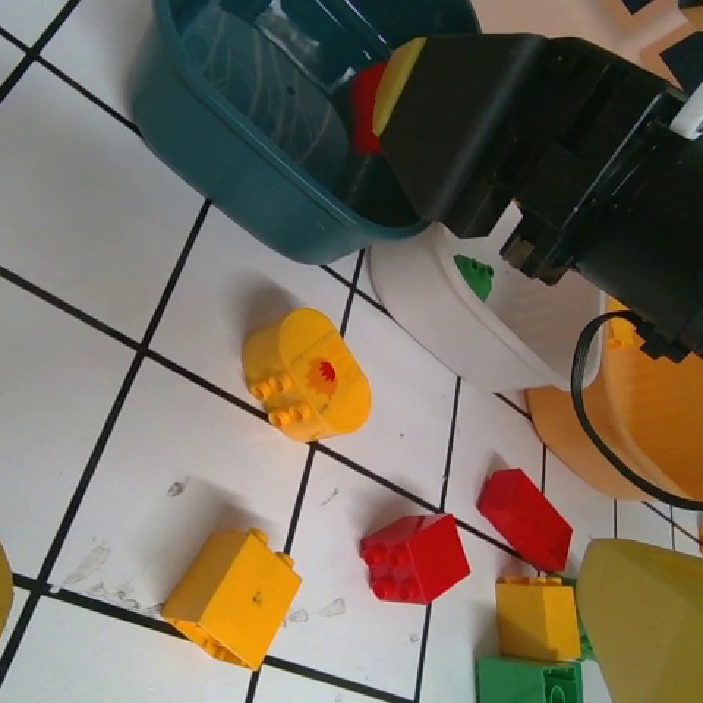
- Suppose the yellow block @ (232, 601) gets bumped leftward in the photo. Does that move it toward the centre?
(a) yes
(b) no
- (b) no
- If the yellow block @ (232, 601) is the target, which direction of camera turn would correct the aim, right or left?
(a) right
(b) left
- (b) left
